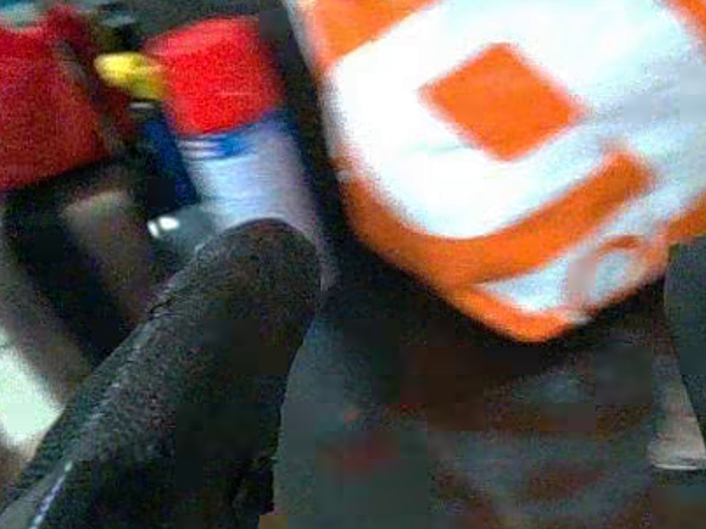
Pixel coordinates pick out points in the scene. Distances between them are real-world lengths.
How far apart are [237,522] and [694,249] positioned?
6.5cm

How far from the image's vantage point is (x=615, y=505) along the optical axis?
350mm

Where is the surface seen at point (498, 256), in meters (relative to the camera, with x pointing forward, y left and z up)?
(0.392, -0.081, 0.004)

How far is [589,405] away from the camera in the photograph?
1.304 ft

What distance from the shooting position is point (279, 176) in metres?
0.46

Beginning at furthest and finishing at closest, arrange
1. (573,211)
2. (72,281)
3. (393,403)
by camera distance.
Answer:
(72,281), (393,403), (573,211)

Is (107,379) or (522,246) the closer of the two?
(107,379)

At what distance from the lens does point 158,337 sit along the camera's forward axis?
2.84 inches

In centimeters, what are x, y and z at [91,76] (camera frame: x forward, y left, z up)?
(99.3, 35.2, 25.7)

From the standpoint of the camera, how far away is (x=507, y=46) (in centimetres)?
32.8

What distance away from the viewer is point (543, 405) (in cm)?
40.7

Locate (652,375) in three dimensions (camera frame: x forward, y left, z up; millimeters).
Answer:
(399, -172, -65)

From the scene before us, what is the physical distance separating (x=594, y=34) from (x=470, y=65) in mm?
63

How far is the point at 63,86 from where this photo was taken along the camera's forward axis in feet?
3.19

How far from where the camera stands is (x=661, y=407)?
0.38m

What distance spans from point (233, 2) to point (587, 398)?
12.84 inches

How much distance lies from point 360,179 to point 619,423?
199mm

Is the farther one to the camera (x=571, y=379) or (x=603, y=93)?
(x=571, y=379)

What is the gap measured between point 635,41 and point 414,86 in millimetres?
113

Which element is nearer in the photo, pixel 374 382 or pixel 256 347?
pixel 256 347

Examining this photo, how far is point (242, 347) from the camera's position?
78 mm

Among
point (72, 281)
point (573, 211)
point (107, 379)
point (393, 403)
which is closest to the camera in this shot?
point (107, 379)

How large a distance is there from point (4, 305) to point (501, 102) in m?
0.86
